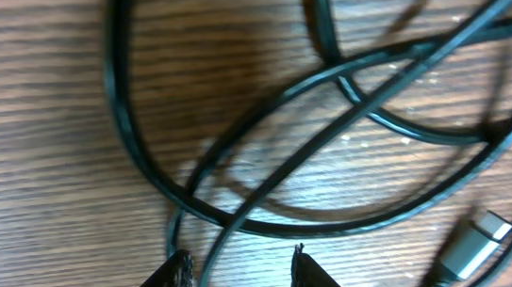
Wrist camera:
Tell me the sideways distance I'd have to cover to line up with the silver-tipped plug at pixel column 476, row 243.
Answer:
right 3 in
